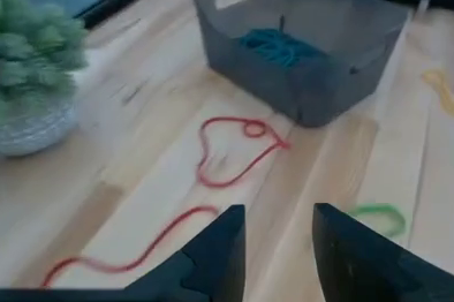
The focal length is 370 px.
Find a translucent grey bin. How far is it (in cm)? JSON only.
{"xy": [332, 24], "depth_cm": 43.5}
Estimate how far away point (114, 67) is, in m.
0.45
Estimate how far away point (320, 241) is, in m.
0.10
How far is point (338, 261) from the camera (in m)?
0.08
